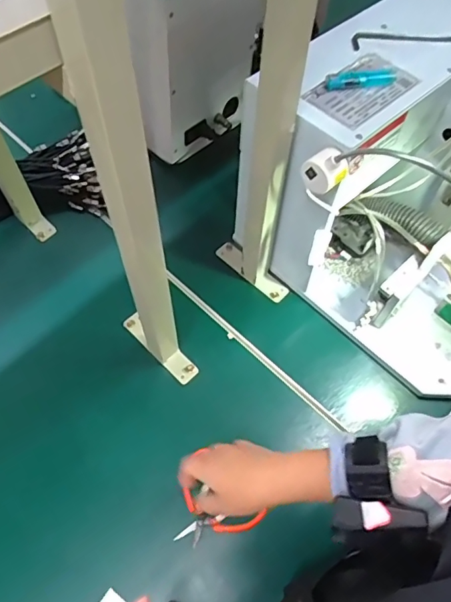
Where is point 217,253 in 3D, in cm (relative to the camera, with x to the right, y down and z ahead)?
(-1.3, -7.3, 74.5)

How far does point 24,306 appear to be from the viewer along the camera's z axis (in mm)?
704

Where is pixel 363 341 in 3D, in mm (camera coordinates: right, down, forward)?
(192, 56, 666)

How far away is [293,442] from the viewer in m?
0.622

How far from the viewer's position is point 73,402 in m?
0.625

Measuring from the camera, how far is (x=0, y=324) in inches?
27.11

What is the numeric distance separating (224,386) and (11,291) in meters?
0.349

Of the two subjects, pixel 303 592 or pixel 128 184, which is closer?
pixel 128 184

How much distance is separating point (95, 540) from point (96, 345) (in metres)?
0.240

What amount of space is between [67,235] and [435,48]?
55.9 cm

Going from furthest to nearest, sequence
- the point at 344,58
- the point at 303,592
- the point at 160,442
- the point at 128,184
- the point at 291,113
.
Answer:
1. the point at 160,442
2. the point at 344,58
3. the point at 291,113
4. the point at 303,592
5. the point at 128,184

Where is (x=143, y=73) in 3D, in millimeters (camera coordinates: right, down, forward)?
(-124, -342, 721)

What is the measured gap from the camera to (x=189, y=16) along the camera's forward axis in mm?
631

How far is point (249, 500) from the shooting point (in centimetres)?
44.7

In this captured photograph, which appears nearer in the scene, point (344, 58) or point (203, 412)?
point (344, 58)

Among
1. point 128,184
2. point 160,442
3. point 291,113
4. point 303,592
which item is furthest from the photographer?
point 160,442

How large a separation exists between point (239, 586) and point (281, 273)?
424mm

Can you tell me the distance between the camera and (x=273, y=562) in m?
0.617

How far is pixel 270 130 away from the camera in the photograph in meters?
0.487

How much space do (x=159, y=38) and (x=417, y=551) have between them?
2.145 ft

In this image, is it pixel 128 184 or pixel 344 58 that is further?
pixel 344 58

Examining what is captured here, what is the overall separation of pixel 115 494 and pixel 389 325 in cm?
42.8

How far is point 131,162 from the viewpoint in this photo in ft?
1.138
